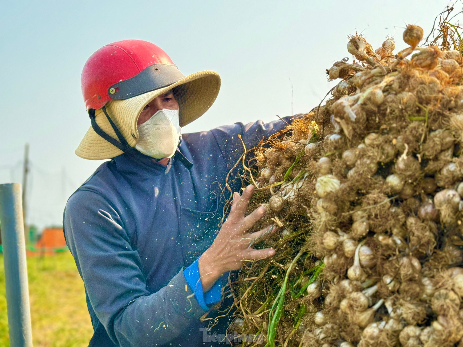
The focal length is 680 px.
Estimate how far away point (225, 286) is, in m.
1.47
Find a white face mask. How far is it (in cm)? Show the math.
Position in the image: (160, 134)
Edges: (148, 155), (173, 109)
Size in pixels = sqrt((173 - 148)^2 + (155 - 109)^2) = 52 px
Actual size ≈ 12.2 cm
Depth = focal length * actual size / size in pixels = 680 * 12.2 / 52 = 159.5 cm
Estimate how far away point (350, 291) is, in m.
1.16
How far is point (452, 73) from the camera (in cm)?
118.4
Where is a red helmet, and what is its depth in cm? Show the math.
Position in the image: (126, 72)
Edges: (81, 83), (171, 60)
Size in pixels = sqrt((171 - 81)^2 + (83 - 60)^2) = 93 px
Actual size ≈ 22.0 cm
Depth = focal length * actual size / size in pixels = 680 * 22.0 / 93 = 160.9 cm
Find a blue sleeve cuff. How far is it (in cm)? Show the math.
Position in the image: (198, 288)
Edges: (186, 268), (218, 301)
Size in pixels = sqrt((218 - 186)^2 + (301 - 268)^2) = 46 px
Actual size ≈ 9.8 cm
Depth = focal length * actual size / size in pixels = 680 * 9.8 / 46 = 144.9 cm
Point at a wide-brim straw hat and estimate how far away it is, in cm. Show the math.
Position in the image: (131, 109)
Edges: (75, 150), (220, 79)
Size in pixels = sqrt((220 - 75)^2 + (150 - 79)^2) = 161 px
Actual size ≈ 39.2 cm
Depth = focal length * actual size / size in pixels = 680 * 39.2 / 161 = 165.6 cm
